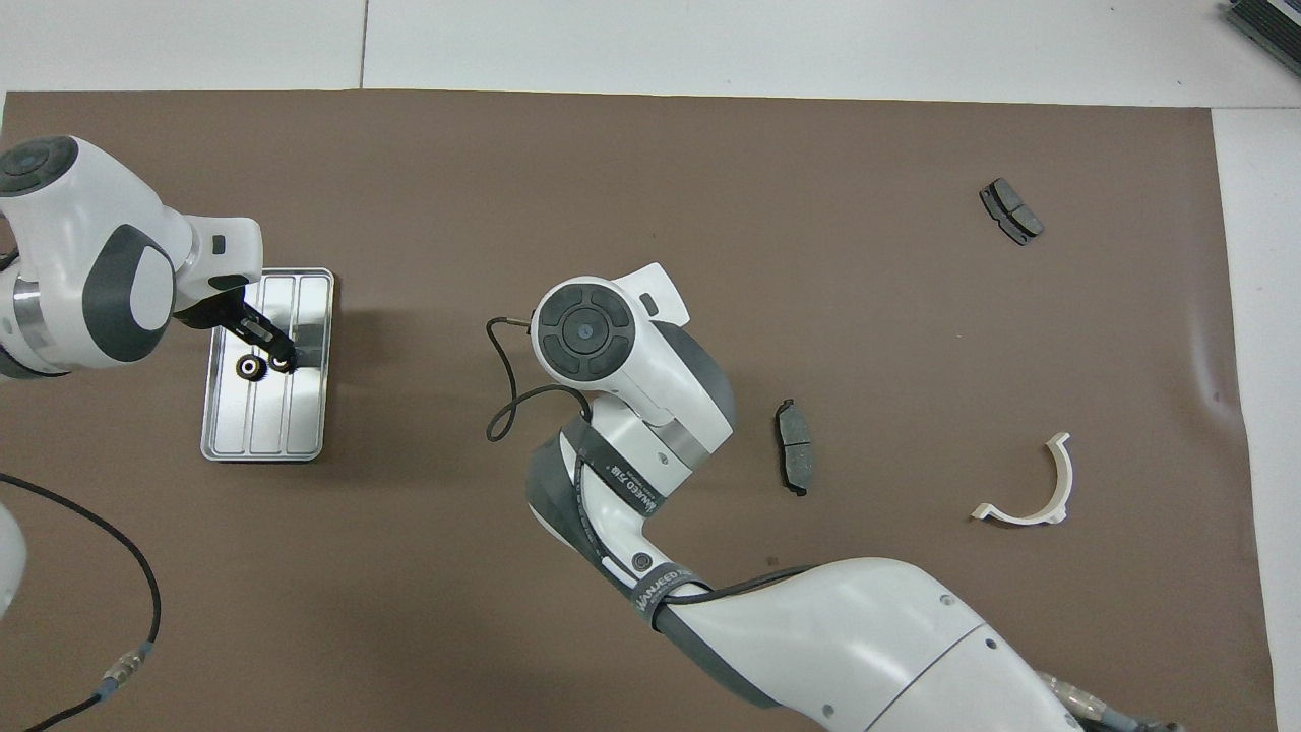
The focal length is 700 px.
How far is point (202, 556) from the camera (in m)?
0.831
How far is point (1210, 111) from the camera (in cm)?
93.2
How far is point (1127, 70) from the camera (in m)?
0.940
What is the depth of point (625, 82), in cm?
93.5
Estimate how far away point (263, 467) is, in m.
0.852
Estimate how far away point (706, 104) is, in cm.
92.9
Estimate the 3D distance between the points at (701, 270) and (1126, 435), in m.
0.572
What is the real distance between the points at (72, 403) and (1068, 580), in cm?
124.7
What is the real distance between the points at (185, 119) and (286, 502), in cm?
53.1
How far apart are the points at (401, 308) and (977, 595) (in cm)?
79.9
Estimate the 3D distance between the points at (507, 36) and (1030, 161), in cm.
71.9
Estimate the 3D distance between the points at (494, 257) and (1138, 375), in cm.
83.7
